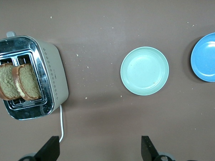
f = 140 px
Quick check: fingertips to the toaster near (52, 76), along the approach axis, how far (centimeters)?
28.6cm

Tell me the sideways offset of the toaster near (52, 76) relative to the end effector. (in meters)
Left by 0.172m

